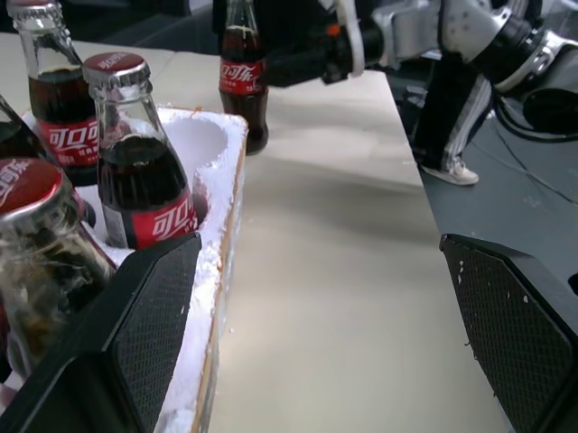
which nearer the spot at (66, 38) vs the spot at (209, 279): the spot at (209, 279)
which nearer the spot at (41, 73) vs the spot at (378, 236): the spot at (41, 73)
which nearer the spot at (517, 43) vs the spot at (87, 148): the spot at (87, 148)
